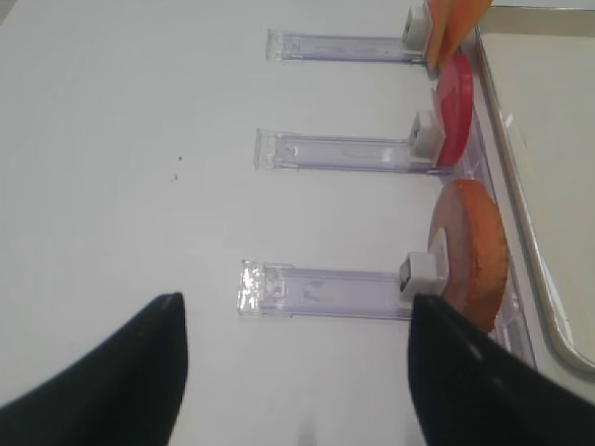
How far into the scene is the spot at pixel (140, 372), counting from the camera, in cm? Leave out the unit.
9.1
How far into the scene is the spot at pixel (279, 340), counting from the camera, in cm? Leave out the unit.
32.6
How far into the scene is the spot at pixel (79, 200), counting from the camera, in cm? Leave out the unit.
38.5
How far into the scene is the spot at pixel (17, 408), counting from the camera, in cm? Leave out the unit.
7.2
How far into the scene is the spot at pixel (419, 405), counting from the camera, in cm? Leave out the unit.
11.3
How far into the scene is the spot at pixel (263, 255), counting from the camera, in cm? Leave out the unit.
36.0
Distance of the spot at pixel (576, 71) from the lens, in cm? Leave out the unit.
46.8
